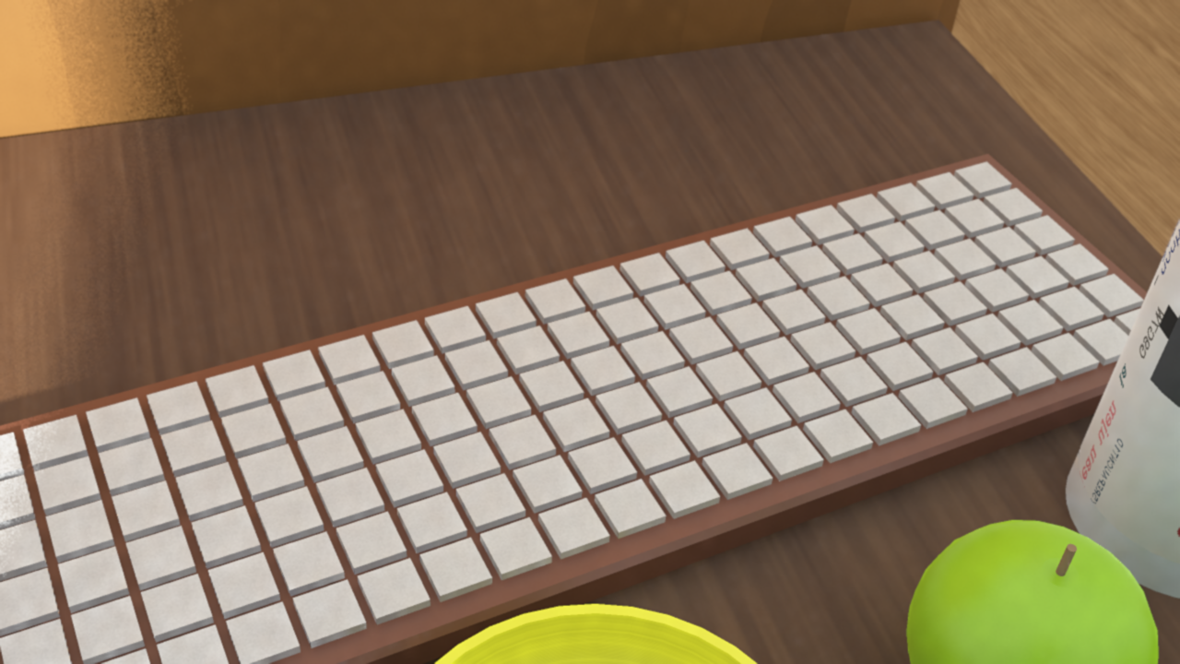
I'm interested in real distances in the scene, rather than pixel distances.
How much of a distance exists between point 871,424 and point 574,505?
104 millimetres

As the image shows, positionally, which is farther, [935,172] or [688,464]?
[935,172]

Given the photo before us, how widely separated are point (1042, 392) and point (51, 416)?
1.072 feet

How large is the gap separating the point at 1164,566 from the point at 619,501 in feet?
0.549

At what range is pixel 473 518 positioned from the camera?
0.412m

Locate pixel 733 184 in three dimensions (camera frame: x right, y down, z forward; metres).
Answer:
(0.059, -0.061, 0.570)

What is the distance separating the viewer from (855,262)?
1.673 ft

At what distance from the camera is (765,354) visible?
1.546 ft

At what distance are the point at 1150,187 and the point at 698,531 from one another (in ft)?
5.374

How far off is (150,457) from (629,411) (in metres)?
0.150

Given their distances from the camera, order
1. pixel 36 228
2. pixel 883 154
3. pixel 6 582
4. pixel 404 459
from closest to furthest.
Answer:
1. pixel 6 582
2. pixel 404 459
3. pixel 36 228
4. pixel 883 154

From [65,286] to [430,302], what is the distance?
13.3cm

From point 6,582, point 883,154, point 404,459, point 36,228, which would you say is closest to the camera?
point 6,582

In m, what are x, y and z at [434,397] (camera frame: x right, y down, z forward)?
(-0.051, 0.021, 0.451)

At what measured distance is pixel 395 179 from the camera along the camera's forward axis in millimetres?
561

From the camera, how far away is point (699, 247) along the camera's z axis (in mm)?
512

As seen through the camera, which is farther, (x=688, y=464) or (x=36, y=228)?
(x=36, y=228)

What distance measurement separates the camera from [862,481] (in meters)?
0.437

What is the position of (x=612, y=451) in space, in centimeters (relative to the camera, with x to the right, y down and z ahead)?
(0.7, 3.8, 43.5)

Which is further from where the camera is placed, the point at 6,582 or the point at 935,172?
the point at 935,172

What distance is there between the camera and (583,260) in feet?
1.736

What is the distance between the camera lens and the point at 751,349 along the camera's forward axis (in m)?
0.472

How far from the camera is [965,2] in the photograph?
7.252 feet
